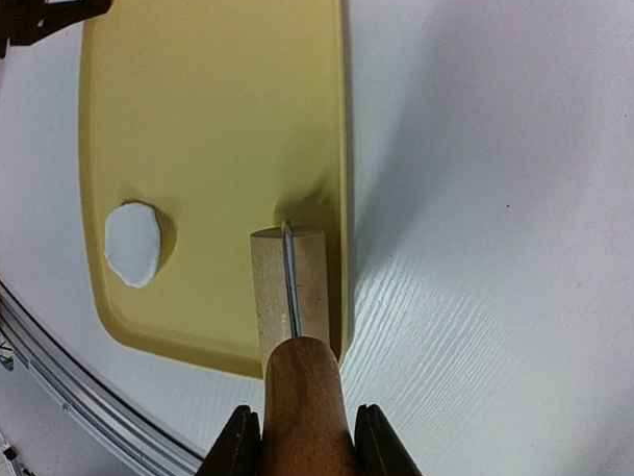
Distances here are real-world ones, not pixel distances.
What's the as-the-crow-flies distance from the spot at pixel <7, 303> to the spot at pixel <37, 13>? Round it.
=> roughly 38 cm
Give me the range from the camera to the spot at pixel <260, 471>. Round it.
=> roughly 7 cm
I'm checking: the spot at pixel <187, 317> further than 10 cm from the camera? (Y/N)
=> Y
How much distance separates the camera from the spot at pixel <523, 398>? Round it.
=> roughly 19 cm
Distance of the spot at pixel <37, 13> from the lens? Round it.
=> roughly 18 cm
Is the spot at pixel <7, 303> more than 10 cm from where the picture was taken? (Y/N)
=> Y
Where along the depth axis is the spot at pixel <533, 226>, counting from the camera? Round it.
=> roughly 18 cm
